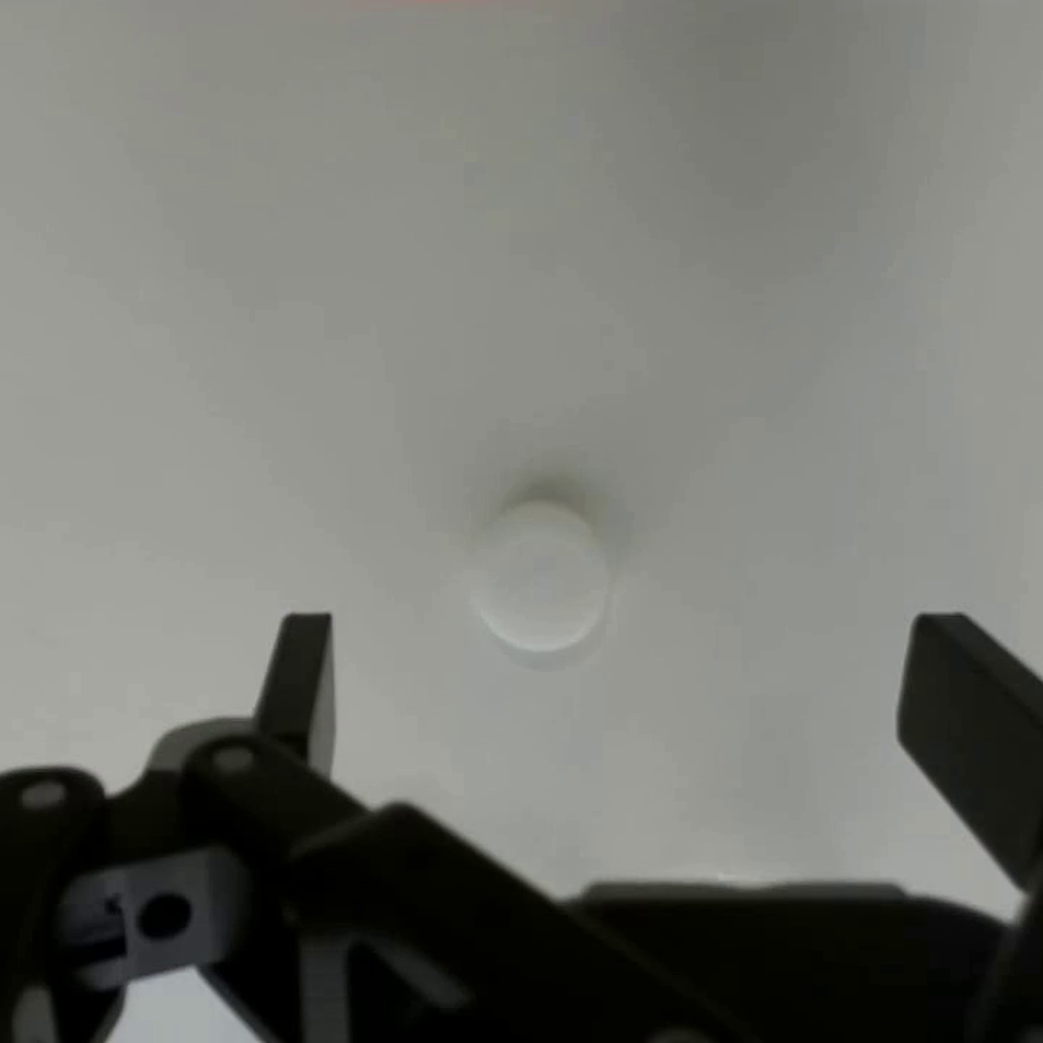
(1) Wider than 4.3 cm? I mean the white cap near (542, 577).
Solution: No.
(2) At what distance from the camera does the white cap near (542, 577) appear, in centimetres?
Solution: 21.3
